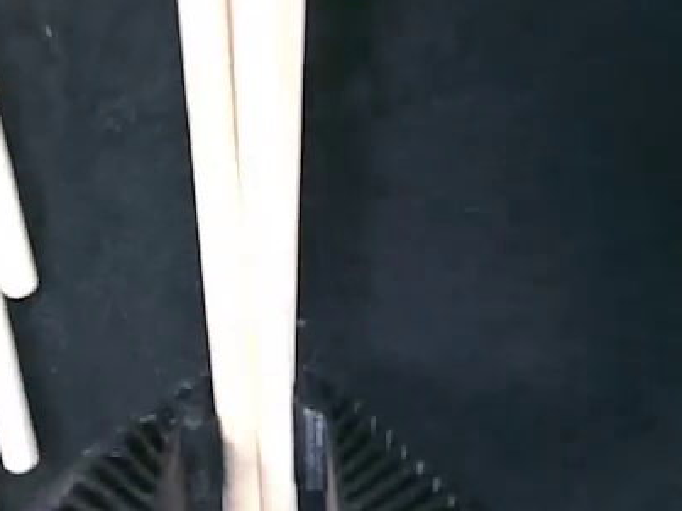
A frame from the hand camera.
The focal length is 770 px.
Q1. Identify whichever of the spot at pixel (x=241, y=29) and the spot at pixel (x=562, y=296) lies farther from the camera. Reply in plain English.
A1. The spot at pixel (x=562, y=296).

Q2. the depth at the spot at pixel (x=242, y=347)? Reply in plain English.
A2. It's about 119 millimetres away.

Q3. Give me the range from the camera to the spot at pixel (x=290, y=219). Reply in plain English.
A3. Roughly 113 millimetres from the viewpoint.

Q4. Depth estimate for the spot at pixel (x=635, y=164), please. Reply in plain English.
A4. The camera is 125 millimetres from the spot at pixel (x=635, y=164).

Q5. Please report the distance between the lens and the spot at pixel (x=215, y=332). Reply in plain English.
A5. The depth is 117 millimetres.

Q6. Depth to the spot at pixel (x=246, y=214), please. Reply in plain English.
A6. It's about 113 millimetres away.

